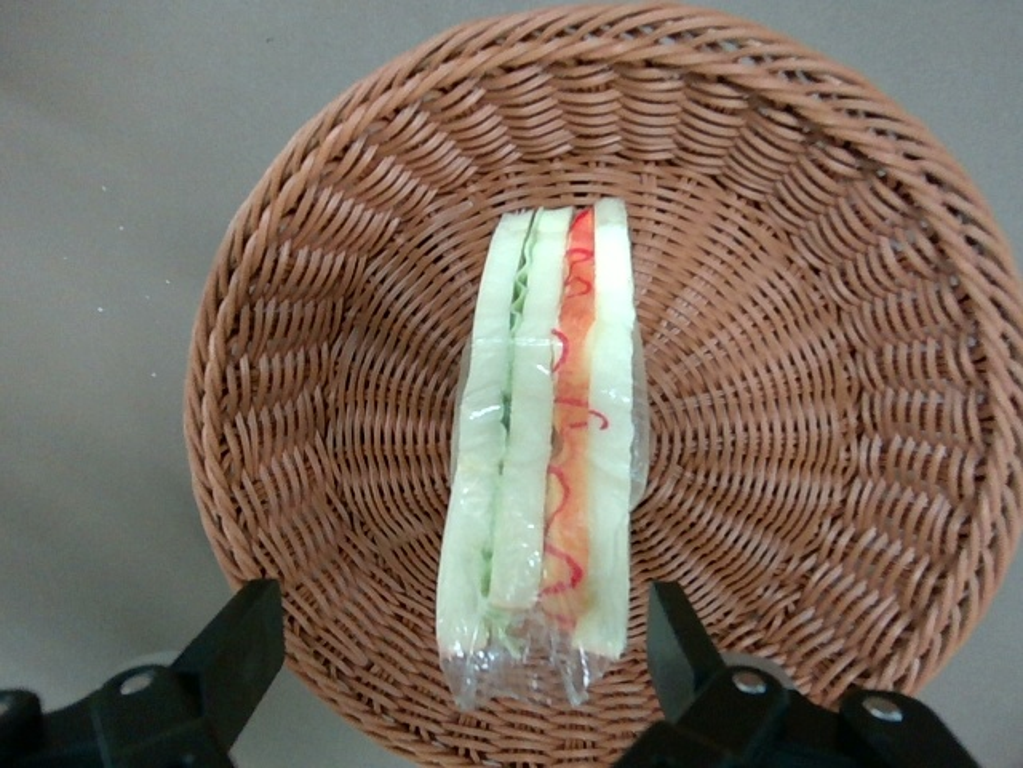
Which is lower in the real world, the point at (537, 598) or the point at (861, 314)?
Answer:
The point at (861, 314).
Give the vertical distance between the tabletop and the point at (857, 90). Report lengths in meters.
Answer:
Around 0.057 meters.
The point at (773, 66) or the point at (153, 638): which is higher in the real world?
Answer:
The point at (773, 66).
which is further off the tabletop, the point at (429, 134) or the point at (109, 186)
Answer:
The point at (429, 134).
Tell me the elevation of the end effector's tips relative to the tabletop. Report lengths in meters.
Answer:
Around 0.116 meters.
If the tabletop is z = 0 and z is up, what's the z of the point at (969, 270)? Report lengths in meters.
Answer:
Around 0.060 meters.
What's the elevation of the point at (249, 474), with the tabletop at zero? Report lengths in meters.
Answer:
Around 0.042 meters.
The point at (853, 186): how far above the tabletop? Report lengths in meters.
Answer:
Around 0.045 meters.
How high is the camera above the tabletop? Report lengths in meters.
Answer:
Around 0.261 meters.
